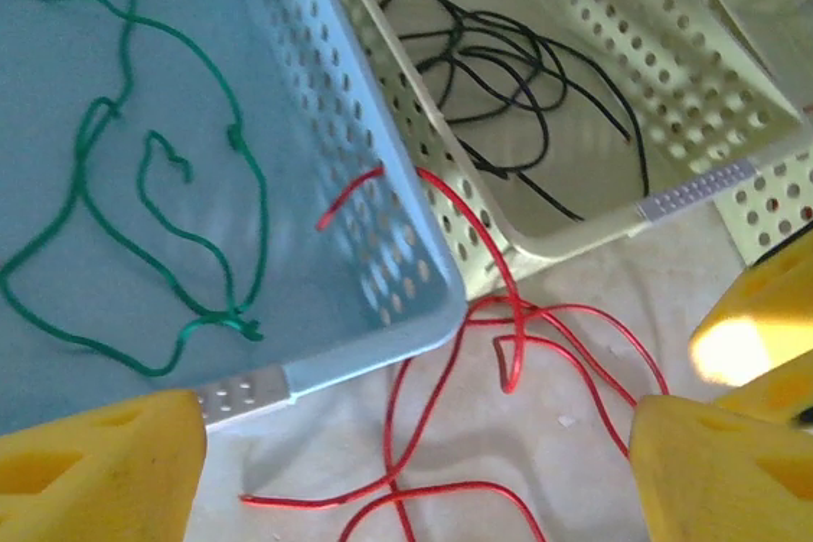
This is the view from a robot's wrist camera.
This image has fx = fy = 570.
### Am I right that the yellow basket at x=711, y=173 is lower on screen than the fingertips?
No.

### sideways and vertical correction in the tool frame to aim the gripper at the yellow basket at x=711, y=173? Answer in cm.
13.3 cm right / 2.3 cm down.

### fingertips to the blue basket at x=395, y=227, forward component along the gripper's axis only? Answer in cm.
12.5 cm.

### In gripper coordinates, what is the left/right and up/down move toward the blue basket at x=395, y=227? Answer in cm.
0.8 cm left / 2.8 cm down.

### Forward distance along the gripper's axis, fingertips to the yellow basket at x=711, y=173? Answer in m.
0.169 m.

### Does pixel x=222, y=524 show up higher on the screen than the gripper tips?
No.

